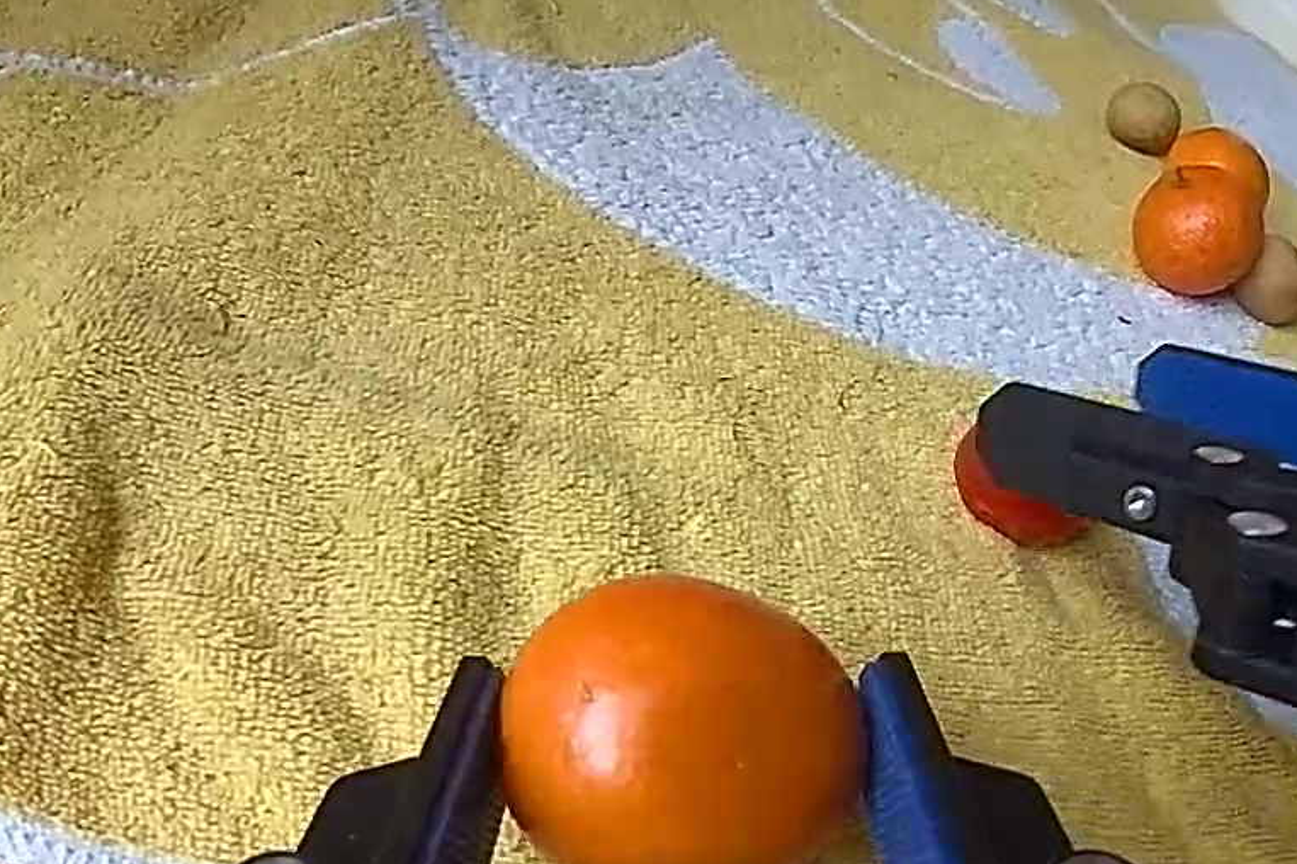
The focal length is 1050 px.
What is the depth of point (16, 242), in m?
0.186
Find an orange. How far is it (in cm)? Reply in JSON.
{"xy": [679, 732], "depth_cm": 10.0}
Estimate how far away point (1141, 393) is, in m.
0.216
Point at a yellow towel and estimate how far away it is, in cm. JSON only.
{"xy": [376, 225], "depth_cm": 22.3}
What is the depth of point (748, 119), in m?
0.288
